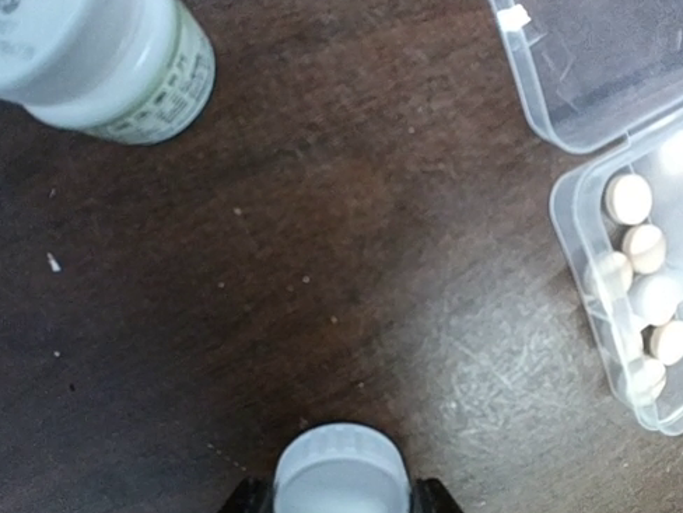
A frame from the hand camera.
1. If the arm swaps the places of the small bottle at <62, 24> and the white cap at <342, 480>, which way does the white cap at <342, 480> travel in the image, right or left?
A) left
B) right
A) left
2. If the two objects were slid sideways until they lined up along the camera's line of sight, which would block the other from view, the white cap at <342, 480> or the small bottle at <62, 24>?
A) the white cap
B) the small bottle
B) the small bottle
3. If you cut the photo vertically between the white cap at <342, 480> and the small bottle at <62, 24>, would the small bottle at <62, 24> be on the right-hand piece?
A) no
B) yes
A) no
4. To make 'the small bottle at <62, 24> is ___ the camera than the white cap at <342, 480>' false, which would you put in the blank, closer to or farther from?
A) farther from
B) closer to
A) farther from
5. Would a line sliding down from the top of the photo reach the white cap at <342, 480> before the small bottle at <62, 24>?
A) yes
B) no
B) no
